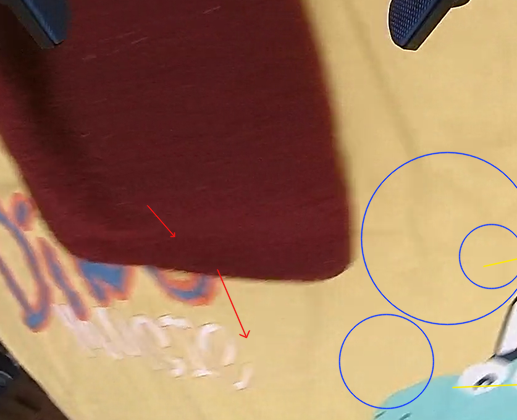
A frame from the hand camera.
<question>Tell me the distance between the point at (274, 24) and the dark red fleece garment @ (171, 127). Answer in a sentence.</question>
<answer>In the real scene, the point at (274, 24) and the dark red fleece garment @ (171, 127) are separated by 8.3 centimeters, point to point.</answer>
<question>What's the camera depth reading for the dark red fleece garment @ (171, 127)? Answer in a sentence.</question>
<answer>In camera coordinates, the dark red fleece garment @ (171, 127) has a depth of 21.3 centimeters.</answer>
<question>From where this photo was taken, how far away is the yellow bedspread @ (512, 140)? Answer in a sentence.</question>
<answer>From the viewpoint of this photo, the yellow bedspread @ (512, 140) is 23.1 centimeters away.</answer>
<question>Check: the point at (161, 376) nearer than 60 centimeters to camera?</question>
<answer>Yes</answer>
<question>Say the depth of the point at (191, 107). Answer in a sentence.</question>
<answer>From the viewpoint of this photo, the point at (191, 107) is 20.6 centimeters away.</answer>
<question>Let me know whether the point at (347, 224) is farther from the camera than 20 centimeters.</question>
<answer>Yes</answer>
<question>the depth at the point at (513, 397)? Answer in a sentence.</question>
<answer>The estimated depth of the point at (513, 397) from the camera is 37.2 centimeters.</answer>
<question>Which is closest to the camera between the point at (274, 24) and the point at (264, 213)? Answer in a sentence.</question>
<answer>Comparing the point at (274, 24) with the point at (264, 213), the nearer to the camera is the point at (274, 24).</answer>
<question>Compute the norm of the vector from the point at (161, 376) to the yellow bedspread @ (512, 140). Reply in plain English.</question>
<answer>Straight-line distance, the point at (161, 376) to the yellow bedspread @ (512, 140): 48.6 centimeters.</answer>
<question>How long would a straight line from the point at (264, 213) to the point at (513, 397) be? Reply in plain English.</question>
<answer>Straight-line distance, the point at (264, 213) to the point at (513, 397): 43.7 centimeters.</answer>
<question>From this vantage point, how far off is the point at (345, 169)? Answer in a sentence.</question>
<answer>The range from the camera to the point at (345, 169) is 26.9 centimeters.</answer>
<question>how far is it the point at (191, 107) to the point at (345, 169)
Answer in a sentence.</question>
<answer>Between the point at (191, 107) and the point at (345, 169), the distance is 12.2 centimeters.</answer>
